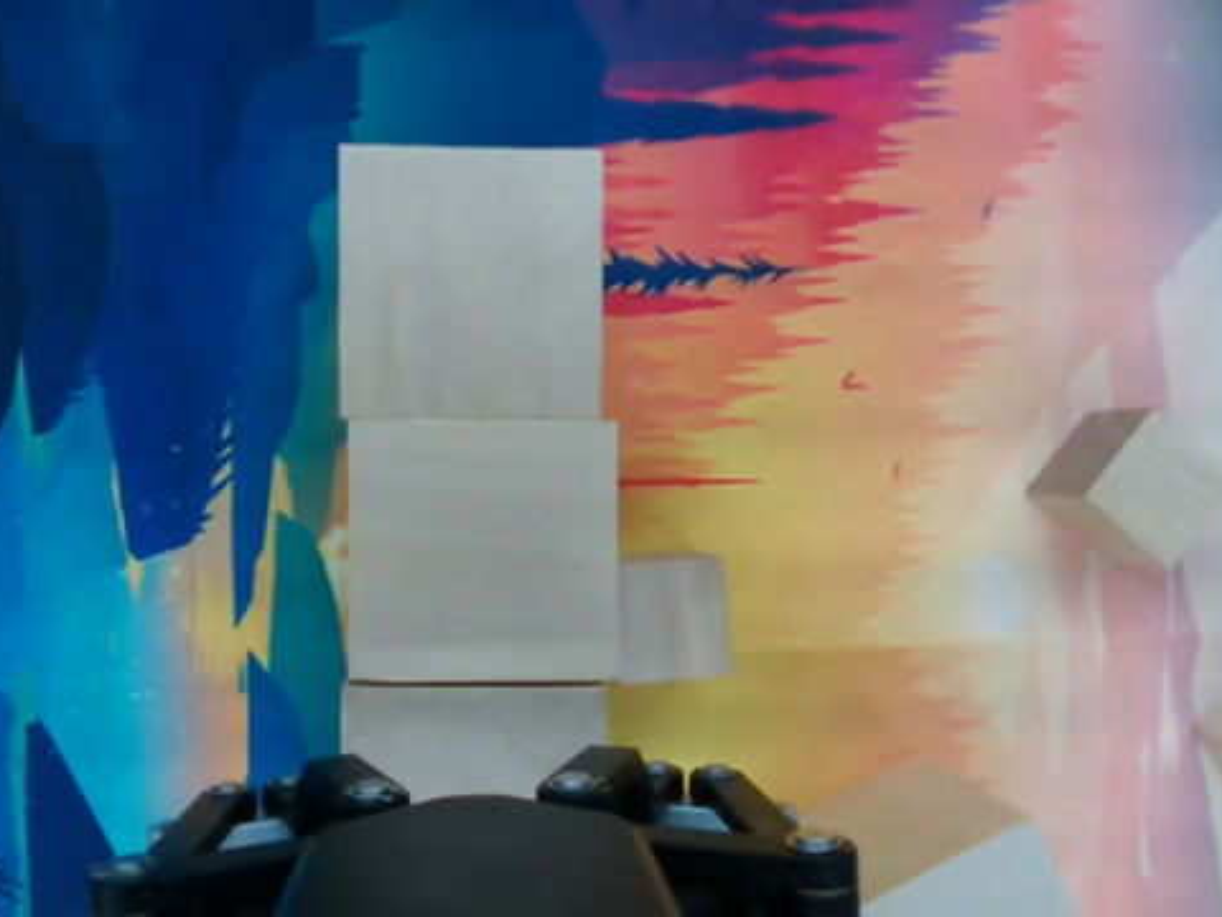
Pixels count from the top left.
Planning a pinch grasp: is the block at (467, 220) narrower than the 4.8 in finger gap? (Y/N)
Y
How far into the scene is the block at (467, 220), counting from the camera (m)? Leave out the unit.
0.254
